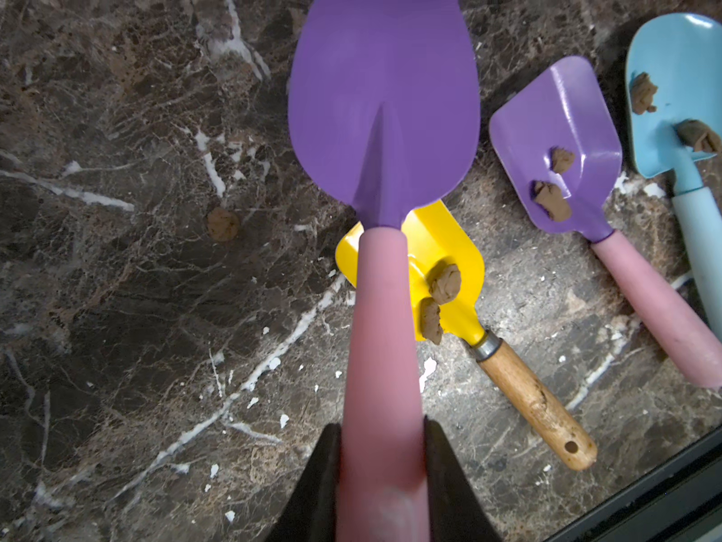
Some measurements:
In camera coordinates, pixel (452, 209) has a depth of 0.193 metres.
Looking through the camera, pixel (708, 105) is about 0.177 metres away.
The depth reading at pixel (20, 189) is 0.193 metres.
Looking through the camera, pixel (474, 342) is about 0.186 metres away.
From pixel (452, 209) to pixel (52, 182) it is 0.247 metres.
